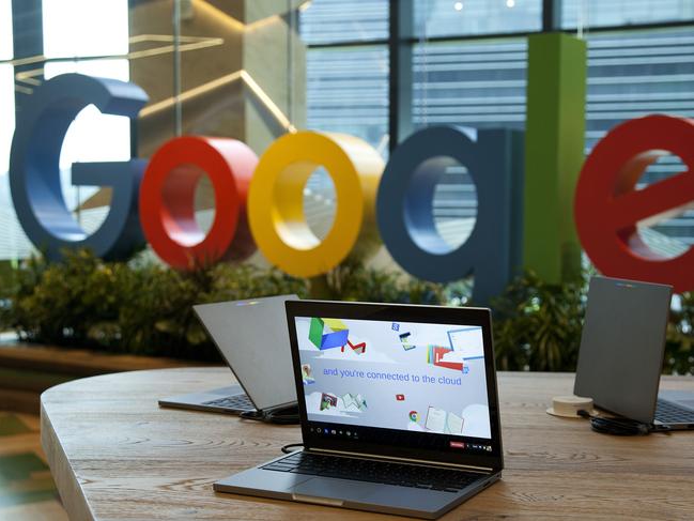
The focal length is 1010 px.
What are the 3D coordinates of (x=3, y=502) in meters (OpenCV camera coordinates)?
(-1.64, 1.15, 4.83)

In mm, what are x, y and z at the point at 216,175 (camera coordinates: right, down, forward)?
(-943, -611, 7316)

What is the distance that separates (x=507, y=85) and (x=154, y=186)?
9.57 ft

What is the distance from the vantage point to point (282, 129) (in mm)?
8406

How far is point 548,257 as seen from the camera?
5.96m

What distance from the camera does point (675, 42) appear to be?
761cm

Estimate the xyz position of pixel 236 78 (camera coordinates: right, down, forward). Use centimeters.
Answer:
(-90, -149, 828)

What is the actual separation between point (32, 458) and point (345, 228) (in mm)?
2411

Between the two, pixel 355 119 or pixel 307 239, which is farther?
pixel 355 119

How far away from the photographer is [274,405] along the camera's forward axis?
265cm

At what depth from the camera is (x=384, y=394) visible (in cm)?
207

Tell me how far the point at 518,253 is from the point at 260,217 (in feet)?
6.11

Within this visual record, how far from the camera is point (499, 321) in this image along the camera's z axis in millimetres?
6133

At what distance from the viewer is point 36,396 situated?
6.98 meters

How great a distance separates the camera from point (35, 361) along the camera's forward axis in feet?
23.4

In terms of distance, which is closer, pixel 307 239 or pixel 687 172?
pixel 687 172

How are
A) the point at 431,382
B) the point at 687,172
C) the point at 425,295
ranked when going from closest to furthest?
the point at 431,382, the point at 687,172, the point at 425,295

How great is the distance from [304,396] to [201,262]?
5.11 metres

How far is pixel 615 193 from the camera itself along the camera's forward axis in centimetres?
573

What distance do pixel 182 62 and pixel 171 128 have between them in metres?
0.57

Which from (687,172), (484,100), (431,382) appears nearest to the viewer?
(431,382)

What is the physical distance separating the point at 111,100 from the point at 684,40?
14.2 ft

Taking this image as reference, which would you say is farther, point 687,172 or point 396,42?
point 396,42
